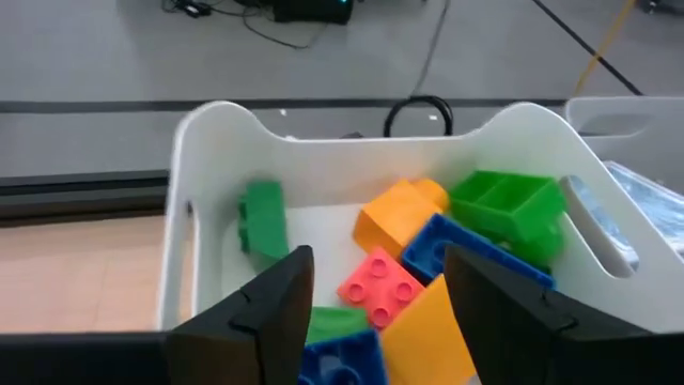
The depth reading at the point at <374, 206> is 19.3 cm.
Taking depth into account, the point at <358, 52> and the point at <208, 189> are 193.4 cm apart.
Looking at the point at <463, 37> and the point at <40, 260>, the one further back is the point at <463, 37>.
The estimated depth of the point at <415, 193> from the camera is 20.1 cm.
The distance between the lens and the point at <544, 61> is 217.6 cm.
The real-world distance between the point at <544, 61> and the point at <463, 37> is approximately 53.3 cm.
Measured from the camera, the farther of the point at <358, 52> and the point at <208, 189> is the point at <358, 52>.
